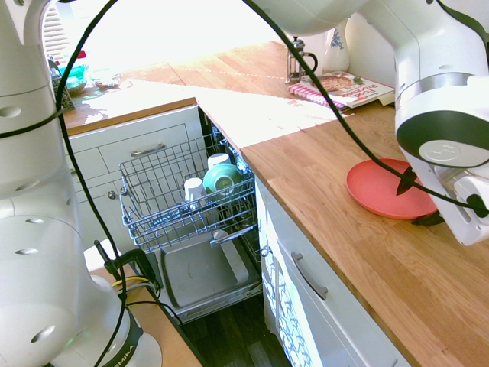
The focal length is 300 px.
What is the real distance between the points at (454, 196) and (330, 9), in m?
0.365
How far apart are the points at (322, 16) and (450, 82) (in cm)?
17.6
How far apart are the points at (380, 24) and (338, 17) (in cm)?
14.7
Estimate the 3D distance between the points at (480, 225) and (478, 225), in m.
0.002
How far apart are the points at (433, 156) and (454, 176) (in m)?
0.091
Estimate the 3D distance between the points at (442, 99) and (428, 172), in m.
0.209
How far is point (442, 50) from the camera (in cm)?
32.9
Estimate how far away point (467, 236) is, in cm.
43.2
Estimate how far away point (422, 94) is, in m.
0.318
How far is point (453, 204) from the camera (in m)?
0.443
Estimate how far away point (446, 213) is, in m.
0.461
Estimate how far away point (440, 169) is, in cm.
41.5
